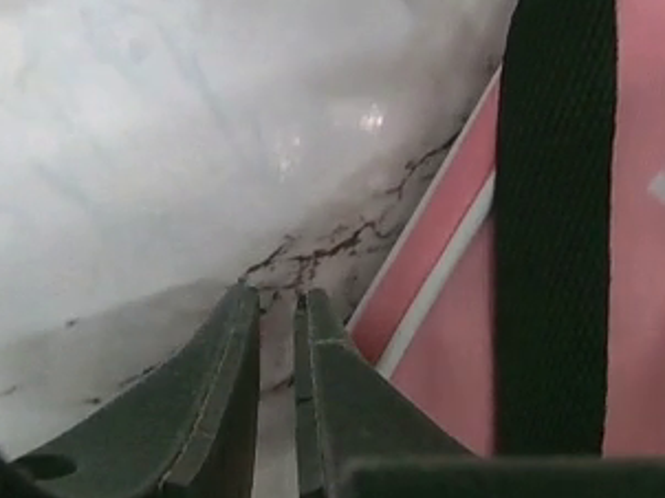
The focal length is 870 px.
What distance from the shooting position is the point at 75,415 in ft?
0.508

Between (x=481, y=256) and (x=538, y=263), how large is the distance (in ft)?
0.034

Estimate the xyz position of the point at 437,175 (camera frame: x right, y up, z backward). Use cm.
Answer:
(2.0, 1.4, -16.3)

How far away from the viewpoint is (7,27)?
132mm

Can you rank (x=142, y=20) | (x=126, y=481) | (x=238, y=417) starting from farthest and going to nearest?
(x=142, y=20) → (x=238, y=417) → (x=126, y=481)

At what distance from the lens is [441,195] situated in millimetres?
153

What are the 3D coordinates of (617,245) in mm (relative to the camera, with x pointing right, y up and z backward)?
(51, 1, -157)

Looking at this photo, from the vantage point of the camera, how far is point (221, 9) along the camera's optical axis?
142 millimetres

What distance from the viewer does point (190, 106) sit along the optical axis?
14.5 cm

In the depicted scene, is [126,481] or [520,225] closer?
[126,481]

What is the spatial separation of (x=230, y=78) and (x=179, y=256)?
33mm

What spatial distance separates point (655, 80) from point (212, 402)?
0.331 ft

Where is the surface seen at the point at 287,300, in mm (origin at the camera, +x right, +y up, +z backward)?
(-8, -9, -161)

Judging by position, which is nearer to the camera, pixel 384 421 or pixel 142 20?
pixel 384 421

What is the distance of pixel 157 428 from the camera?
8.7 cm

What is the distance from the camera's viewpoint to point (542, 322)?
0.157 metres

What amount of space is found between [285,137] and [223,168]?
0.040 ft

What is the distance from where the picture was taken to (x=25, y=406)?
0.151m

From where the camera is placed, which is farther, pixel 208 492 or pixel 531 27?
pixel 531 27

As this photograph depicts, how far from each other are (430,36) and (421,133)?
0.018 metres

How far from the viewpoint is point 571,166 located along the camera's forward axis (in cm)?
15.2

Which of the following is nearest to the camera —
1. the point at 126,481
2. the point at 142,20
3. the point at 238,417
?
the point at 126,481

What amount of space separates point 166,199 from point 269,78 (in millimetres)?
28
